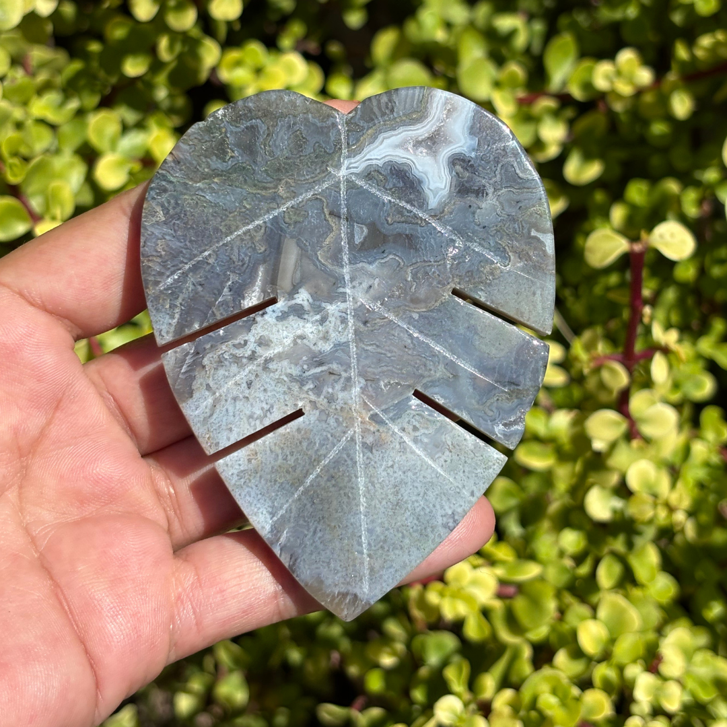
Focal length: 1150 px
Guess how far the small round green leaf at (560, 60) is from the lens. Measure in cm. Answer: about 27.0 centimeters
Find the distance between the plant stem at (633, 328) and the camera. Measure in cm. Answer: about 26.0 centimeters
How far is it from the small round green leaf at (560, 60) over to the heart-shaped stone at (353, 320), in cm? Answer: about 8.5 centimeters
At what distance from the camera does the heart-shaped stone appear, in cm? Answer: about 23.7 centimeters
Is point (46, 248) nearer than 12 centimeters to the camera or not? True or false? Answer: false
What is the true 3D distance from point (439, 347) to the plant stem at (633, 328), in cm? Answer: about 5.1 centimeters
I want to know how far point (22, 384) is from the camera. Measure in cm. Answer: about 23.9 centimeters
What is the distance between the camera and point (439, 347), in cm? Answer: about 23.8 centimeters
